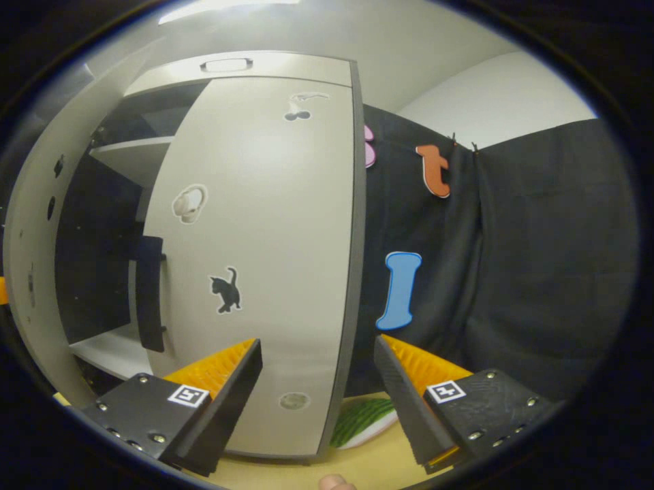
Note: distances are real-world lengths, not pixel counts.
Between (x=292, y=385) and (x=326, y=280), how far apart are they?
0.551 ft

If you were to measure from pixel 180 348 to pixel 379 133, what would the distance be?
0.974 meters

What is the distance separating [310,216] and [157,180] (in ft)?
0.696

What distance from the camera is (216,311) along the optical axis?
216 millimetres

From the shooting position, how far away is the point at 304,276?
0.810ft

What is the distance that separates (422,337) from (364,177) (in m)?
0.762

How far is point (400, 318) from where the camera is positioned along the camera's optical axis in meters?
0.722

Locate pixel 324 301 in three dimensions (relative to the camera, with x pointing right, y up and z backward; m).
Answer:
(-0.002, -0.075, -0.249)

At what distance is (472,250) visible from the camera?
82.0 cm

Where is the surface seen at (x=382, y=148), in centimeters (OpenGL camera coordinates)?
(22.4, 43.7, -77.3)

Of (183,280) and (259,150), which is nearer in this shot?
(183,280)

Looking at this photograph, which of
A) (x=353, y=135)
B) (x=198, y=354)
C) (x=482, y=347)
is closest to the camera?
(x=198, y=354)

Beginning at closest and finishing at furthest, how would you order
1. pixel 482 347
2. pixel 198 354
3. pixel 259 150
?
pixel 198 354 < pixel 259 150 < pixel 482 347

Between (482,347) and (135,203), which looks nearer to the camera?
(135,203)

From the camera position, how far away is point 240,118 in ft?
0.816

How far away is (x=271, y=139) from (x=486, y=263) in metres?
0.984

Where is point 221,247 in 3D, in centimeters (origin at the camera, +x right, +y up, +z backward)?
(-11.9, -0.3, -22.6)

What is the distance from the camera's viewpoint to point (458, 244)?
31.70 inches

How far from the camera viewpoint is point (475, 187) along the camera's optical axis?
87.8cm

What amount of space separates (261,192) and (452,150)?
1.105 metres

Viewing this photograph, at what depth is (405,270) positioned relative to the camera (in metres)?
0.740

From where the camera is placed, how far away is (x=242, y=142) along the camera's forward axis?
0.804ft

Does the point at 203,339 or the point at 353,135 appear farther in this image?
the point at 353,135
